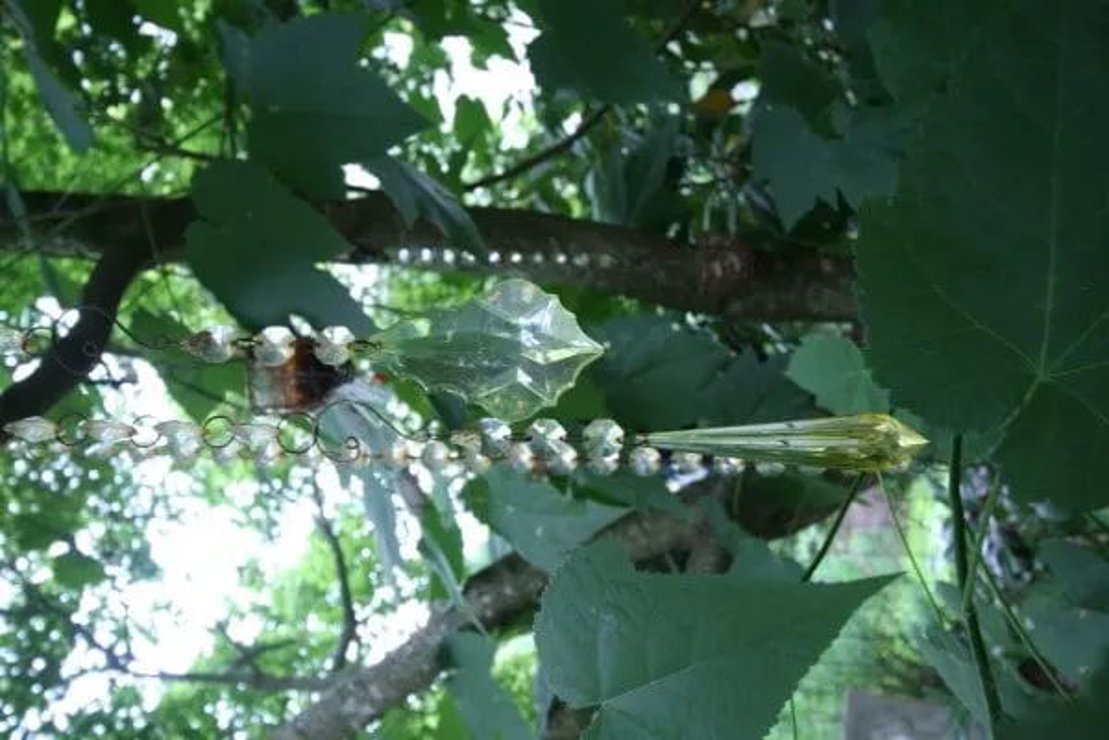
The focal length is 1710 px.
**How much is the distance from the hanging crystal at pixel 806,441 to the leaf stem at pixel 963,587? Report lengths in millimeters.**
74 mm

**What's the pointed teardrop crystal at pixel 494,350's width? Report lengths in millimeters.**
44 mm

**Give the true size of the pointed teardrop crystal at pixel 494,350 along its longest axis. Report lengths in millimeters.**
76 mm

